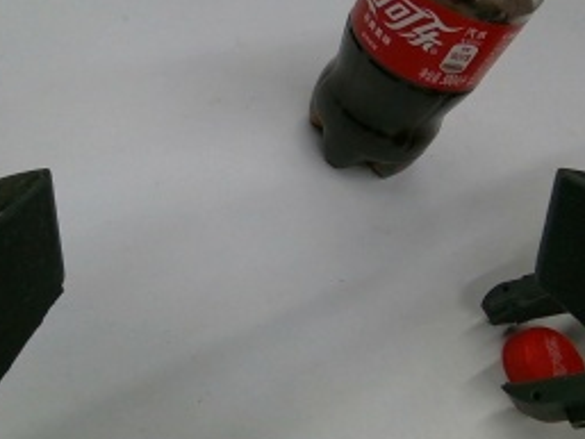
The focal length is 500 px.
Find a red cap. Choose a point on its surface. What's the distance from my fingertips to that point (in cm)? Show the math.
Where the fingertips would meet: at (310, 191), depth ≈ 11.2 cm
Red cap: at (545, 353), depth ≈ 19.7 cm
Forward = object depth - fingertip depth = 19.7 - 11.2 = 8.5 cm
Right of the fingertips ≈ 10.2 cm
Down from the fingertips ≈ 6.7 cm
Straight-line distance = sqrt(forward^2 + right^2 + down^2) = sqrt(8.5^2 + 10.2^2 + 6.7^2) = 14.9 cm
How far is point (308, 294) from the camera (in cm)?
20.1
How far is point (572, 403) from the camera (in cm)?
17.2
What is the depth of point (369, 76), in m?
0.200
